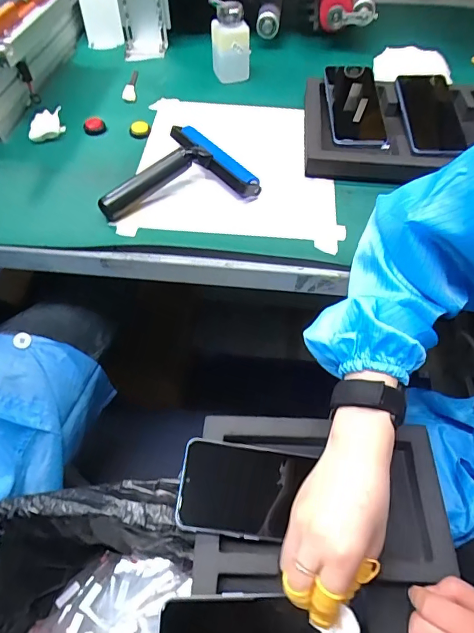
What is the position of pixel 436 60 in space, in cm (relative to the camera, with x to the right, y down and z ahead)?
(41.8, -53.4, 88.6)

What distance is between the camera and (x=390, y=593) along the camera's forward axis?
13.70 inches

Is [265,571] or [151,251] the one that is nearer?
[265,571]

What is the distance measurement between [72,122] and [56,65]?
6.68 inches

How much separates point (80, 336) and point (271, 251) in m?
0.299

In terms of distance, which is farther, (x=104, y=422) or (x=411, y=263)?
(x=104, y=422)

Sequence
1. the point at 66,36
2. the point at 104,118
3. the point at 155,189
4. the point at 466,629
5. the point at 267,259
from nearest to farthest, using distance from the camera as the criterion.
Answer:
1. the point at 466,629
2. the point at 267,259
3. the point at 155,189
4. the point at 104,118
5. the point at 66,36

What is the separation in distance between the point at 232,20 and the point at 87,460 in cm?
93.5

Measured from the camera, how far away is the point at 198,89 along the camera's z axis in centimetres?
79.1

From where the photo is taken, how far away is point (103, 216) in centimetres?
53.0

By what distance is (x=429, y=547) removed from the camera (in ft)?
1.165

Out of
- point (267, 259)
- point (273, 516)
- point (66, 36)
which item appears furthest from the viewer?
point (66, 36)

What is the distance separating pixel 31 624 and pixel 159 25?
101.2 cm

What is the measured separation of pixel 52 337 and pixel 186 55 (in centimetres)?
59.6

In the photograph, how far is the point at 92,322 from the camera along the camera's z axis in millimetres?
612

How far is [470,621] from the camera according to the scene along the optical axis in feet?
0.962

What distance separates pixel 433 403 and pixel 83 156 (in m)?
0.585

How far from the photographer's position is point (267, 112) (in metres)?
0.707

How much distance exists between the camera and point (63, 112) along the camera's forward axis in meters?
0.666

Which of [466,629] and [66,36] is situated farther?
[66,36]

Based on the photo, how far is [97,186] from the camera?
1.854 feet

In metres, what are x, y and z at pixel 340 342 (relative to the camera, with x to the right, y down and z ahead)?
(0.087, 0.022, 0.353)

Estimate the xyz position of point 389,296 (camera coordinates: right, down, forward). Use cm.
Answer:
(12.5, -1.6, 34.7)
